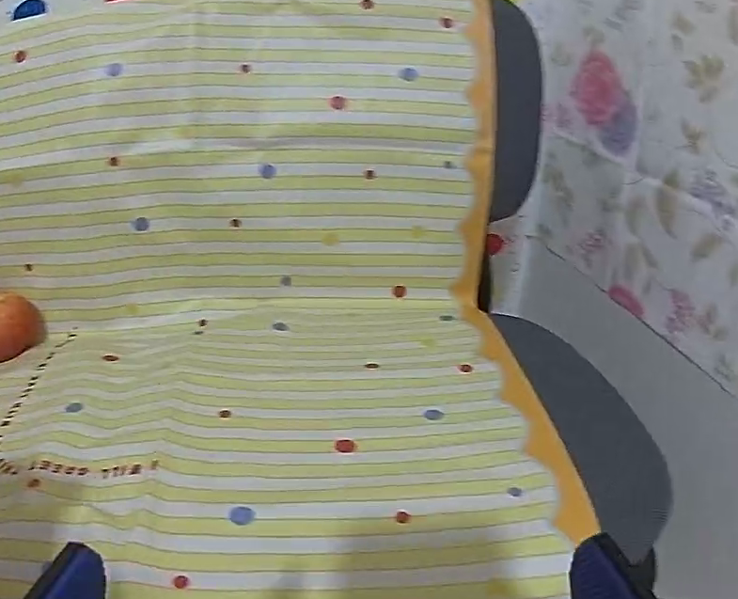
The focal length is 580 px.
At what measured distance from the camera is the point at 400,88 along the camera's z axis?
0.559 m

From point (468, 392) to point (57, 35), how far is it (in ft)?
1.754

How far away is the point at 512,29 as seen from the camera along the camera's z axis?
0.560 metres

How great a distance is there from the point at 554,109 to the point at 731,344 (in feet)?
1.472

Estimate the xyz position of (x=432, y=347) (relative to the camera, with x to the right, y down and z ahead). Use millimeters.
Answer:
(60, 44, 541)

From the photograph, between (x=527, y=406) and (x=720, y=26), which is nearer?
(x=527, y=406)

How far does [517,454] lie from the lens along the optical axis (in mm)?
394

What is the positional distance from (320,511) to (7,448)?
25.7 centimetres

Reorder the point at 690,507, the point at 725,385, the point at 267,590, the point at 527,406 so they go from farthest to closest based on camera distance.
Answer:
the point at 690,507 > the point at 725,385 > the point at 527,406 > the point at 267,590

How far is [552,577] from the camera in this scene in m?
0.307

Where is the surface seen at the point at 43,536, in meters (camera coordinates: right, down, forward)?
(-0.203, 0.142, 0.298)

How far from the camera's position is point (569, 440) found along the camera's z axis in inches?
15.91

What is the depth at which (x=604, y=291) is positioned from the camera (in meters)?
0.786

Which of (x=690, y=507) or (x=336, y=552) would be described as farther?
(x=690, y=507)

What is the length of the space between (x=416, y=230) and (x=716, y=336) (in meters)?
0.366

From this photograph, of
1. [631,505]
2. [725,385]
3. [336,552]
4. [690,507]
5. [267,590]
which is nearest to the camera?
[267,590]

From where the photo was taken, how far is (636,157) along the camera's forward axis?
680 mm

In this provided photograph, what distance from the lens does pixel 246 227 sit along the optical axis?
22.60 inches

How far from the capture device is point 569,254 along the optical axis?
0.855 meters

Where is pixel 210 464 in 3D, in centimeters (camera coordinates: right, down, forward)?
(-11.0, 11.2, 37.7)

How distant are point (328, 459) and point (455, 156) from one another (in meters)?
0.338

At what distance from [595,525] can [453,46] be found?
0.466 meters

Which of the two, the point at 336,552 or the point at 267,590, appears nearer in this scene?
the point at 267,590
